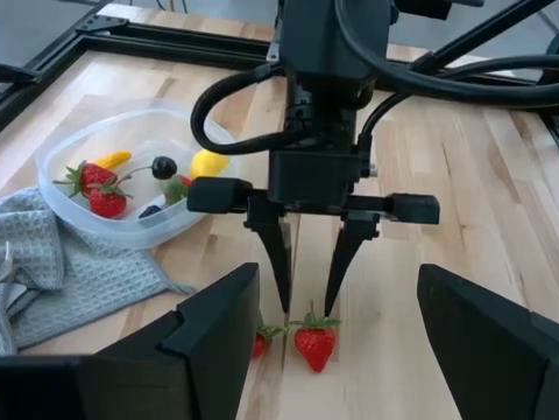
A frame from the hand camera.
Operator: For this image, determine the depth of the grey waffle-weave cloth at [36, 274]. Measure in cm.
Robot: 31.5 cm
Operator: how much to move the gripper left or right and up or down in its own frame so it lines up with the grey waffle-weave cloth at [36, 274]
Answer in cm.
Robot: 23.8 cm left; 9.9 cm down
